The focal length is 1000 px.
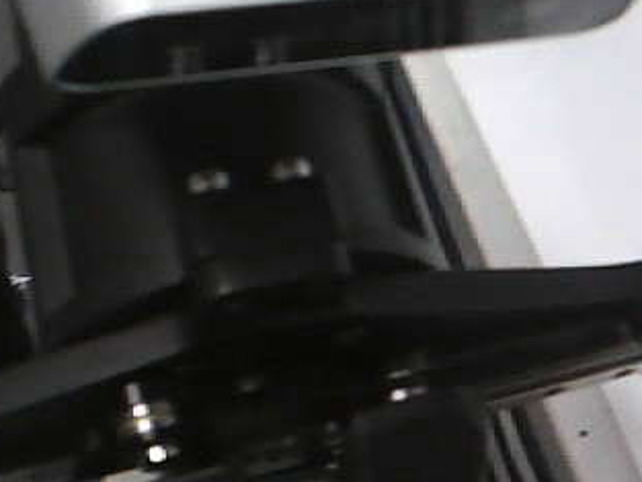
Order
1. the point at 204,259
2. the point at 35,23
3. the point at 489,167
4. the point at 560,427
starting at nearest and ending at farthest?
1. the point at 35,23
2. the point at 204,259
3. the point at 560,427
4. the point at 489,167

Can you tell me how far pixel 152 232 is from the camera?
0.488 ft

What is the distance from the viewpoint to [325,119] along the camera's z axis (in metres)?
0.152

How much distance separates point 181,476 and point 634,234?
0.714 feet

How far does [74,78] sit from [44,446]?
0.067 metres

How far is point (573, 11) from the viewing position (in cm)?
12.7

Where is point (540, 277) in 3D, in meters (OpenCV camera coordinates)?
(0.036, 0.006, 0.162)

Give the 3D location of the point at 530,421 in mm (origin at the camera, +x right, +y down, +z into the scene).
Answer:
(68, 59, 322)

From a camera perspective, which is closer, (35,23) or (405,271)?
(35,23)

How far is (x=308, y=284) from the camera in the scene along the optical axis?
0.147 m

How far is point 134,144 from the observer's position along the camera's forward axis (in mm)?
152

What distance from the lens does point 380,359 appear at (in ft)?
0.535

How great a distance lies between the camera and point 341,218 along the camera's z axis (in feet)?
0.497

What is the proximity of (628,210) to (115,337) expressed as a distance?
0.225 meters

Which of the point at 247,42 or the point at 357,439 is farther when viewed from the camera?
the point at 357,439

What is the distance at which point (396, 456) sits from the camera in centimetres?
15.0

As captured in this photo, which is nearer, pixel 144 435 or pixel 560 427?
pixel 144 435

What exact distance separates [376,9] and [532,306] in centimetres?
6.0

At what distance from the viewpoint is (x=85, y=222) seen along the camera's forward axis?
6.14 inches

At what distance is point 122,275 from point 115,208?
0.010 m

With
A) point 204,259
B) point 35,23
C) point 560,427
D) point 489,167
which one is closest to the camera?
point 35,23

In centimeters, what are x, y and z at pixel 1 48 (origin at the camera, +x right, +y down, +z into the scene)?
(-5.2, -3.2, 17.8)

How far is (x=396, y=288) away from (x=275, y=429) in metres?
0.029
